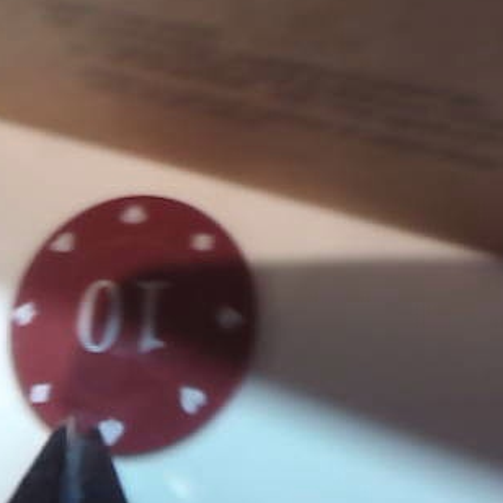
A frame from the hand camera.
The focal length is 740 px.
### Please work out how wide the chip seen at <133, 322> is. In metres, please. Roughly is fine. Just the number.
0.04

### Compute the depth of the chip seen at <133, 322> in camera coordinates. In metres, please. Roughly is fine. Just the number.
0.11

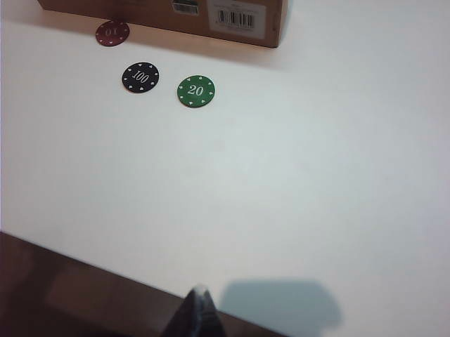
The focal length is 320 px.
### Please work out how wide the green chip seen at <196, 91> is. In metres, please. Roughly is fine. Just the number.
0.04

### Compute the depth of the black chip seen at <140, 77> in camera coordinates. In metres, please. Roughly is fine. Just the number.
0.34

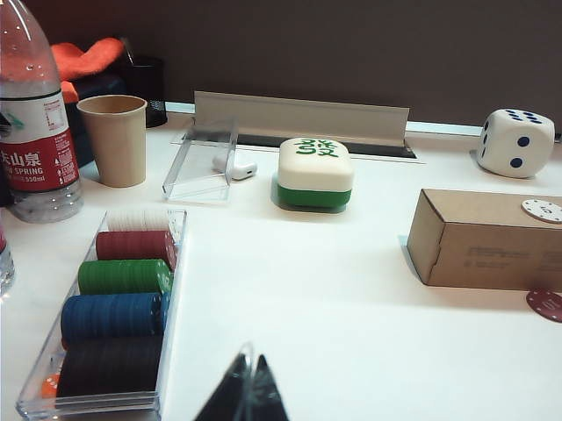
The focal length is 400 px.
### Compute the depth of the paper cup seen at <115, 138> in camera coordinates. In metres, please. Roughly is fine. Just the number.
0.44

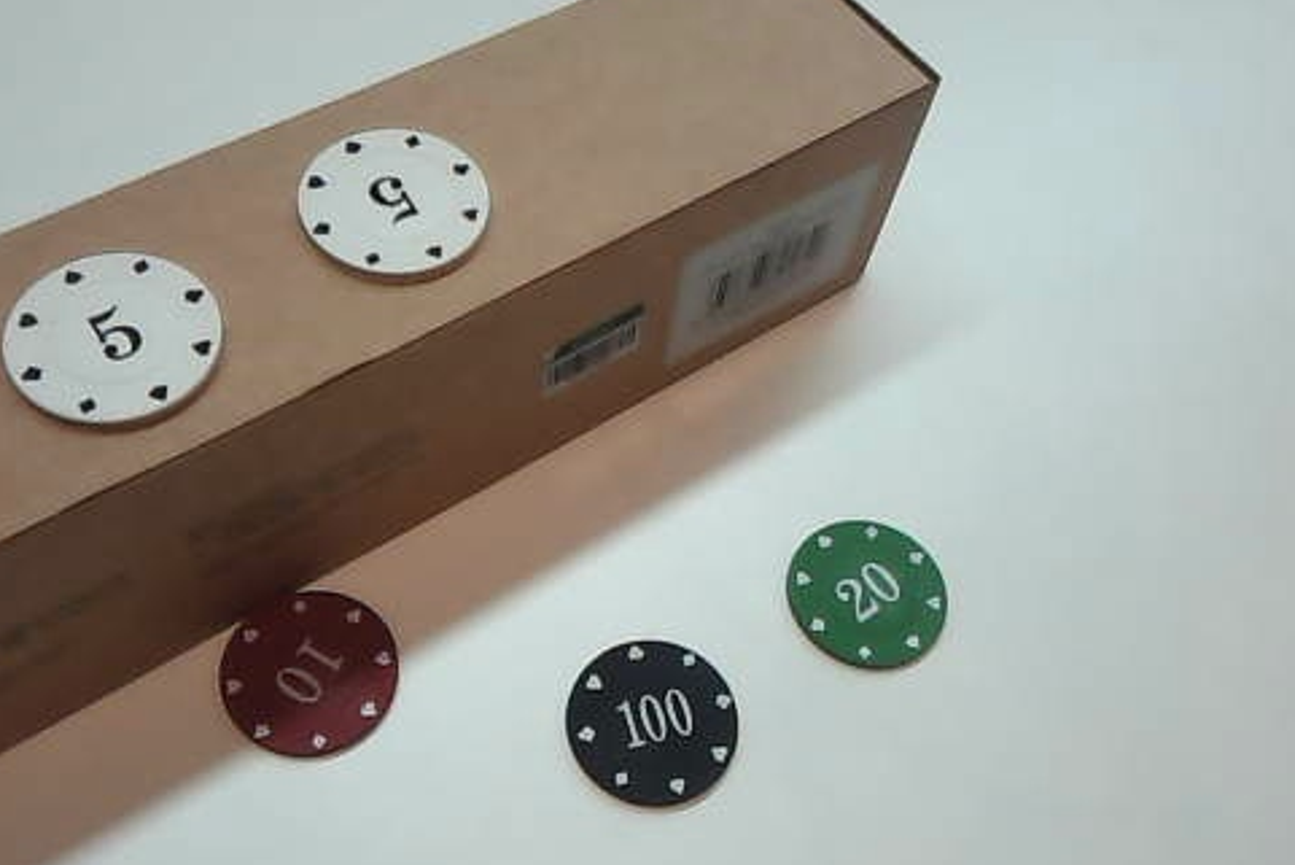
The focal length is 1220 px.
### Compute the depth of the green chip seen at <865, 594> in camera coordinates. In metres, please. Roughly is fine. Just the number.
0.29

